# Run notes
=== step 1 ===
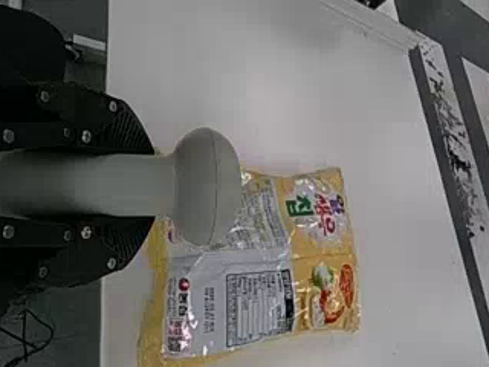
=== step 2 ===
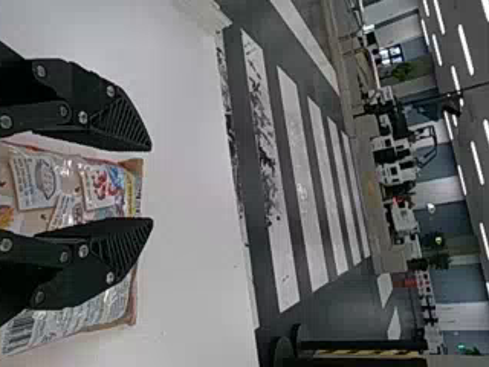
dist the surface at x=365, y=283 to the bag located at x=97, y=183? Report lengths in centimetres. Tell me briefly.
roughly 543.9 cm
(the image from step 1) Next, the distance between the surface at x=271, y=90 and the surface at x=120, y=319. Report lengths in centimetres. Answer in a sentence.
It comes to 32.6 cm.
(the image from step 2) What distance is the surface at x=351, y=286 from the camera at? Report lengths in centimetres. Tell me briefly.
Roughly 429.2 cm from the viewpoint.
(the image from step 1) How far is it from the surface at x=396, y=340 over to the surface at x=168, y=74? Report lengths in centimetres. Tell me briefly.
44.7 cm or so.
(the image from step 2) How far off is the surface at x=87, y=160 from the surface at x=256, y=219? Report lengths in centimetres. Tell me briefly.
Around 202.1 cm, point to point.
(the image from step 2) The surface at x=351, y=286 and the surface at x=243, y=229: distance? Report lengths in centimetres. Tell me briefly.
Estimated: 280.0 cm.
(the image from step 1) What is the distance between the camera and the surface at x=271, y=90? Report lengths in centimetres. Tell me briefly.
Close to 45.1 cm.
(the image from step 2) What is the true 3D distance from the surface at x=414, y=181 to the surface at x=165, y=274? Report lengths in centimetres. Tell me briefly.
Just about 1060.8 cm.
